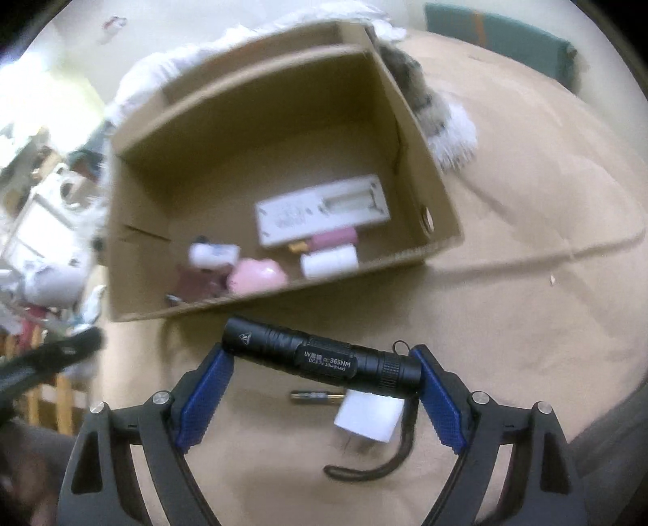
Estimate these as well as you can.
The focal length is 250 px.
When the cardboard box at [304, 107] and the black flashlight at [298, 353] are compared by camera distance, the farther is the cardboard box.
The real width of the black flashlight at [298, 353] is roughly 0.019 m.
